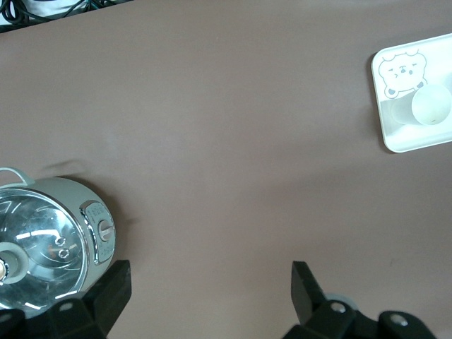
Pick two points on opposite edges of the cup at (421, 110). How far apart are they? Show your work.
True size ≈ 6.7 cm
Edges: (421, 88), (421, 124)
Apparent size = 124 − 88 = 36 px
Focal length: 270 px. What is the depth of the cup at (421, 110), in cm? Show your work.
Depth = focal length × true size ÷ apparent size = 270 × 6.7 ÷ 36 = 50.2 cm
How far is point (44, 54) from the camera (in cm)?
56.9
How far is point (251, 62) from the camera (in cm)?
57.4
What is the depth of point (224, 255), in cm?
61.1
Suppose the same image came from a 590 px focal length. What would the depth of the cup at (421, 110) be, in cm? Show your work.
Depth = focal length × true size ÷ apparent size = 590 × 6.7 ÷ 36 = 109.8 cm
